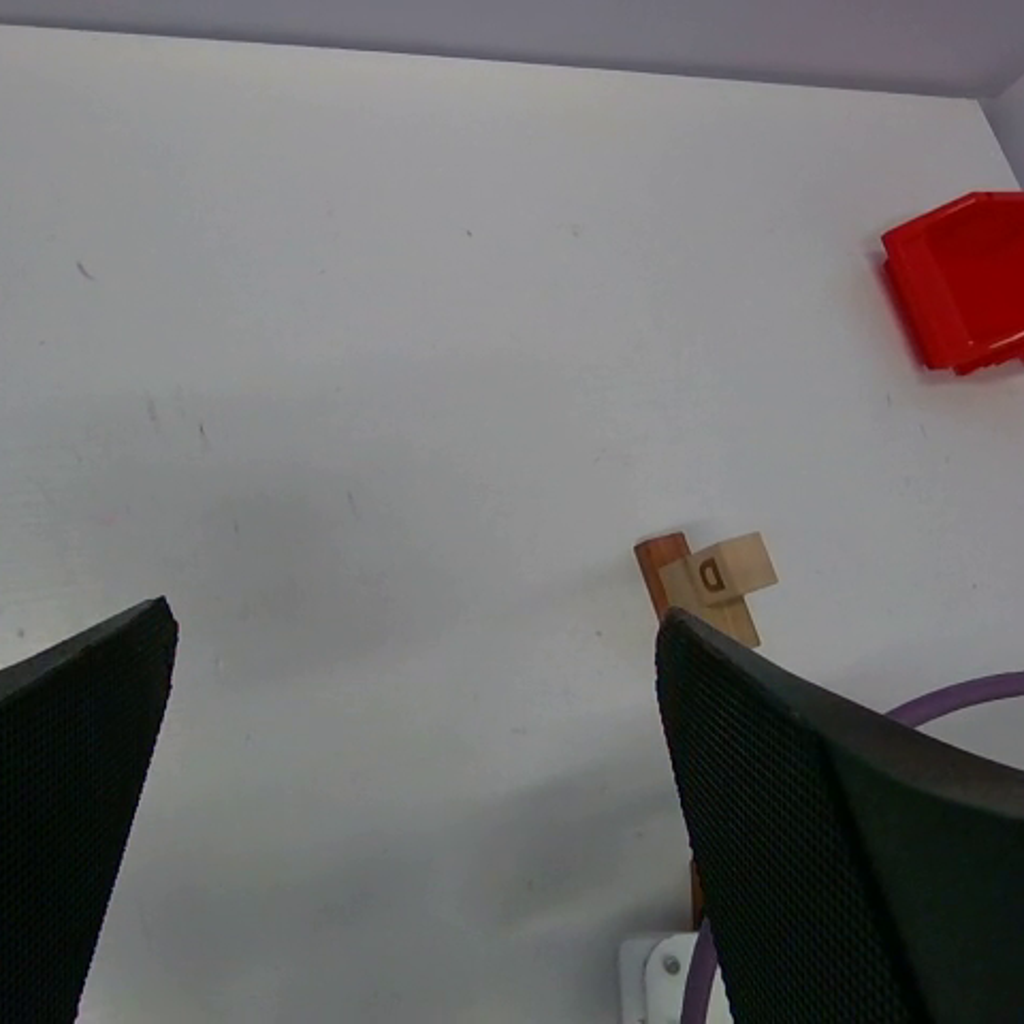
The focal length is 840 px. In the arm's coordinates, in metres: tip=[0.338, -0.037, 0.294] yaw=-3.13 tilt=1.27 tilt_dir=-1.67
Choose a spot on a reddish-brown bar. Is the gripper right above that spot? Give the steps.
Reddish-brown bar: at (666, 560)
Where the gripper would land: (240, 752)
Offset right in the picture ≈ 0.238 m
Offset up in the picture ≈ 0.120 m
Picture right, in the arm's axes = (cos(yaw), sin(yaw)) = (cos(-3.13), sin(-3.13)) = (-1.000, -0.012)
Picture up, in the arm's axes = (-sin(yaw), cos(yaw)) = (0.012, -1.000)
Move = offset right × picture right + offset up × picture up = 0.238 × (-1.000, -0.012) + 0.120 × (0.012, -1.000) = (-0.237, -0.123) m
Target = tip + move = (0.338, -0.037) + (-0.237, -0.123) = (0.101, -0.160) m
Length of the move = √((-0.237)² + (-0.123)²) = 0.267 m
Lined up (within 0.02 m)? 0.267 ≥ 0.02, so no
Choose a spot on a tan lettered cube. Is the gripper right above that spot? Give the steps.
Tan lettered cube: at (724, 577)
Where the gripper would land: (240, 752)
Offset right in the picture ≈ 0.238 m
Offset up in the picture ≈ 0.094 m
Picture right, in the arm's axes = (cos(yaw), sin(yaw)) = (cos(-3.13), sin(-3.13)) = (-1.000, -0.012)
Picture up, in the arm's axes = (-sin(yaw), cos(yaw)) = (0.012, -1.000)
Move = offset right × picture right + offset up × picture up = 0.238 × (-1.000, -0.012) + 0.094 × (0.012, -1.000) = (-0.237, -0.097) m
Target = tip + move = (0.338, -0.037) + (-0.237, -0.097) = (0.101, -0.134) m
Length of the move = √((-0.237)² + (-0.097)²) = 0.256 m
Lined up (within 0.02 m)? 0.256 ≥ 0.02, so no
